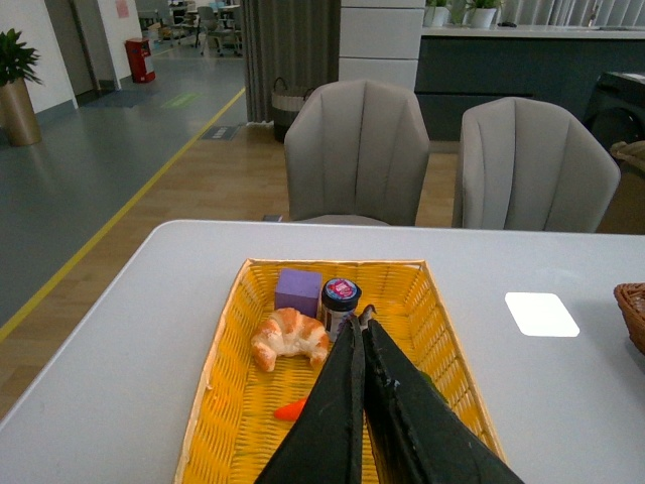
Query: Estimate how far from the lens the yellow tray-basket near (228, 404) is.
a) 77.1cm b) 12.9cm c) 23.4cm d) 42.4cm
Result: d
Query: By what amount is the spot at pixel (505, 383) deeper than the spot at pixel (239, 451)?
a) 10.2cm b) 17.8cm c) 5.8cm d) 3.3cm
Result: a
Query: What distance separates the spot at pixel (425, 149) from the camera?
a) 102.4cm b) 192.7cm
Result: a
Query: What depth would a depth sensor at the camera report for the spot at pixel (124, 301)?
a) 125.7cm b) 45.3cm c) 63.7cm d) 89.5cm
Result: c
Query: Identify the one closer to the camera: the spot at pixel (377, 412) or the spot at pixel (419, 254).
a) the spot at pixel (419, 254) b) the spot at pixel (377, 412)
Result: b
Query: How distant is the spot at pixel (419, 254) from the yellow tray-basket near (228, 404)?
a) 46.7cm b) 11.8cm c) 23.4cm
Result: a
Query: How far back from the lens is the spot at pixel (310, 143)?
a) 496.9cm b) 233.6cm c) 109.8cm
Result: c
